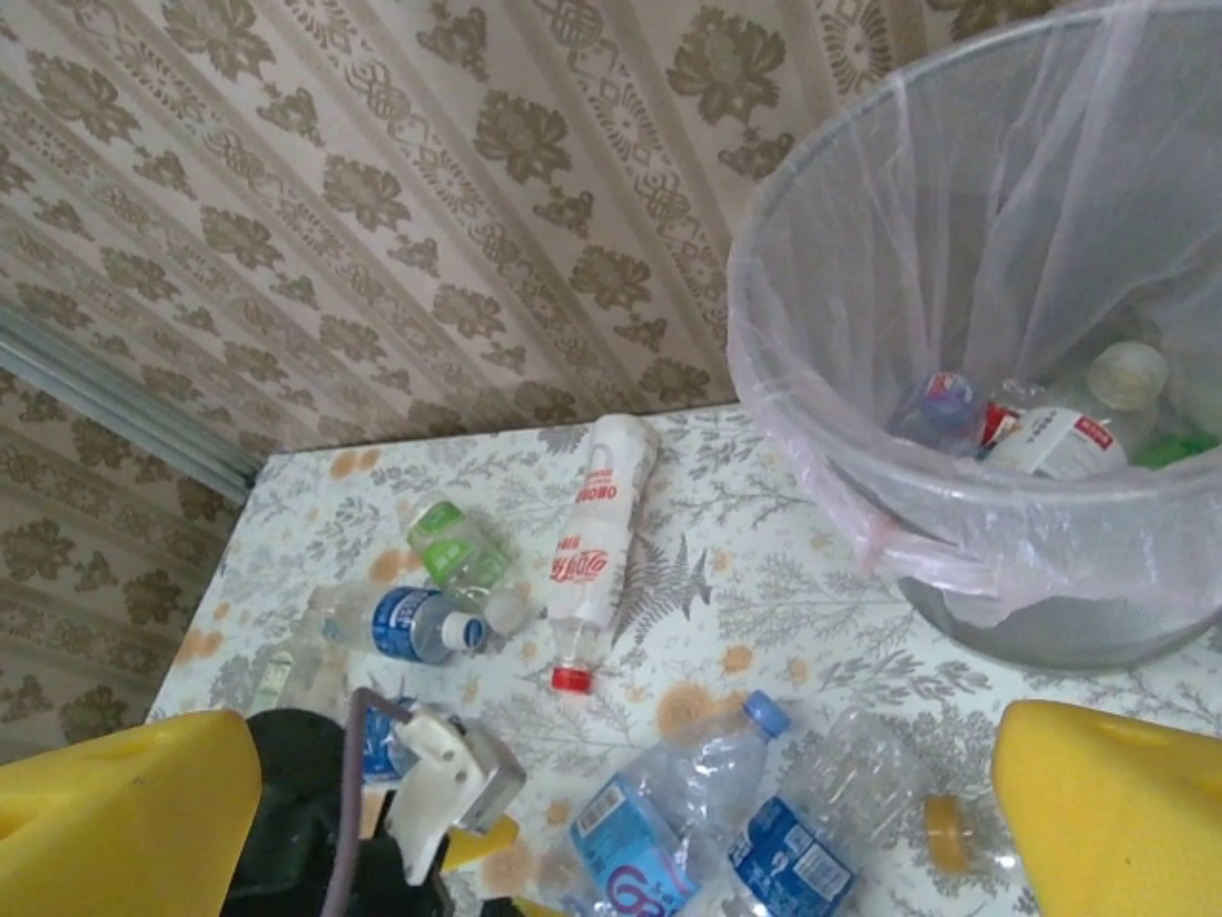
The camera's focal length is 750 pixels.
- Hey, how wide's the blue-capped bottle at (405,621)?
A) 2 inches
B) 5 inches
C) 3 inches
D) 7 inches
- A)
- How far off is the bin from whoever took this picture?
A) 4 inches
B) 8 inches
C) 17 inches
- C)
